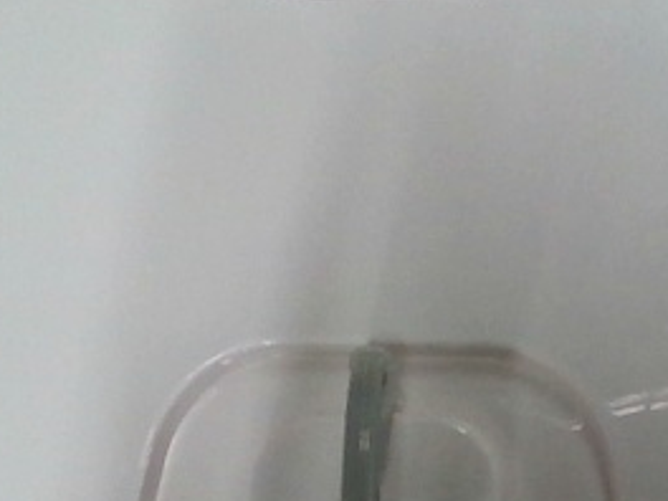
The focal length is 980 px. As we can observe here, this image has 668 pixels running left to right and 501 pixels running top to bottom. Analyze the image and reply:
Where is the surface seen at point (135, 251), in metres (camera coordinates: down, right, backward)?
(0.001, -0.039, -0.198)

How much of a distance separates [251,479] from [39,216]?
6.6cm

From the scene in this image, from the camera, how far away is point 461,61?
0.19 metres

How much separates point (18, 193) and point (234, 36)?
0.05 m

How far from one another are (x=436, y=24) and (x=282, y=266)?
0.183 ft

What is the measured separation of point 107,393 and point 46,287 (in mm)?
24

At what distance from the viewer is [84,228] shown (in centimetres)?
19.8

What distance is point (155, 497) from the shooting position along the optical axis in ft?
0.62

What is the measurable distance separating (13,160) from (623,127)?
0.12 m

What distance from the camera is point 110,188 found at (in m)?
0.20

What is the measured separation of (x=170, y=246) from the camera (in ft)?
0.65

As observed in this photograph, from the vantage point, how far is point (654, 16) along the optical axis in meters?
0.18

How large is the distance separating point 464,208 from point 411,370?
0.03m

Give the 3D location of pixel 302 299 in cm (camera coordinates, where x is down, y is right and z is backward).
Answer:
(1.0, -0.6, -19.5)

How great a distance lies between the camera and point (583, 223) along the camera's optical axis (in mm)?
185

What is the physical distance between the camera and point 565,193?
0.613 ft

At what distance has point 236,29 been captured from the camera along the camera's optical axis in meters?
0.20

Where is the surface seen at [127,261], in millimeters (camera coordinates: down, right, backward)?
(3, -40, -198)
